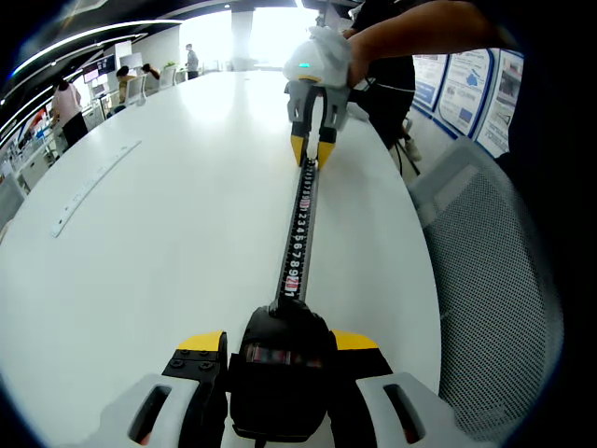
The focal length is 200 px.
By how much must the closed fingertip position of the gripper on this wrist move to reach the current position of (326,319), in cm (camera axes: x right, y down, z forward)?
(3.0, 1.4, 4.5)

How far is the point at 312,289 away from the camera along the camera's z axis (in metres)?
0.18

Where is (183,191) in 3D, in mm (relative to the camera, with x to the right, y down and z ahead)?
(-141, -61, 238)

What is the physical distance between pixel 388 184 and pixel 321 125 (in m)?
0.15

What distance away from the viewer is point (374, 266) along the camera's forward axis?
0.650 ft

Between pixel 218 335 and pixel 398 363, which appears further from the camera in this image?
pixel 398 363

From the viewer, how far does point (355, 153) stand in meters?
0.35

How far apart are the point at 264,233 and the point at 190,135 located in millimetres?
312

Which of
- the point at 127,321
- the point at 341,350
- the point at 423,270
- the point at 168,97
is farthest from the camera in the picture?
the point at 168,97

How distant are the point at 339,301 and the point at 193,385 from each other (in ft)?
0.48

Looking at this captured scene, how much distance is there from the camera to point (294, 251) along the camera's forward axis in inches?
7.59

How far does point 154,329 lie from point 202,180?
0.20m

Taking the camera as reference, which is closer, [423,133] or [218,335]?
[218,335]

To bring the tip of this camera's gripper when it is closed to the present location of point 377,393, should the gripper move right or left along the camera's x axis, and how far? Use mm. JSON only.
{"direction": "right", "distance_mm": 26}

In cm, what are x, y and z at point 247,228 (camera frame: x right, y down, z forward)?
(-4.3, -0.9, 21.1)

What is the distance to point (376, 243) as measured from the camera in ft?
0.71

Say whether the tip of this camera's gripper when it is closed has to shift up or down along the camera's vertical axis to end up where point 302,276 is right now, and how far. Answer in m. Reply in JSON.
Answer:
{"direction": "up", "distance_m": 0.022}

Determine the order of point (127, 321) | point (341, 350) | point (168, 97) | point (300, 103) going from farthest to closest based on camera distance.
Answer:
point (168, 97), point (300, 103), point (127, 321), point (341, 350)

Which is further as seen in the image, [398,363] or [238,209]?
[238,209]

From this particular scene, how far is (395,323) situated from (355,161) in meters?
0.28

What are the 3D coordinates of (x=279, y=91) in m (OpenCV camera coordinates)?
(-0.032, -0.593, 0.656)

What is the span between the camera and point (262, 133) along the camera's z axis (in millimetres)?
360

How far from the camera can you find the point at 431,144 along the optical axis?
118.8cm

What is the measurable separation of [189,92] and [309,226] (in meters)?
0.94

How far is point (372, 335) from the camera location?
0.15 m

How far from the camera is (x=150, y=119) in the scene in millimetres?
443

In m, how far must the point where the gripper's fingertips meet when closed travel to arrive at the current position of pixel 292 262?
0.08
